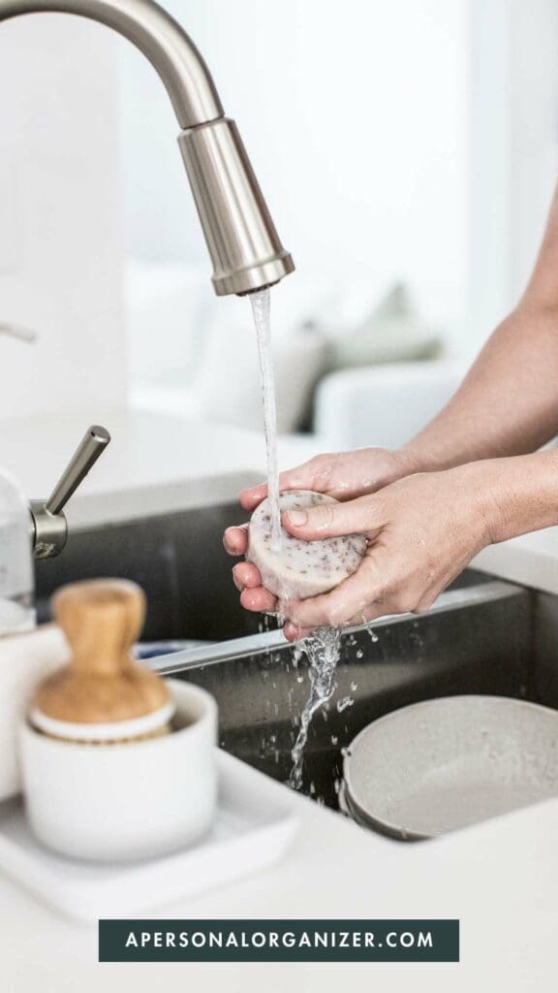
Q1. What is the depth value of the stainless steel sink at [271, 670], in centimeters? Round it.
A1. 139

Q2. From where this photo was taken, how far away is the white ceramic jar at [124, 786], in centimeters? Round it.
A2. 95

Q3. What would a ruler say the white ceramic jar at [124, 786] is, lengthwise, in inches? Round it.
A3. 4

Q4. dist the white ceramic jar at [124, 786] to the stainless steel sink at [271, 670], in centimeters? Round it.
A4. 44

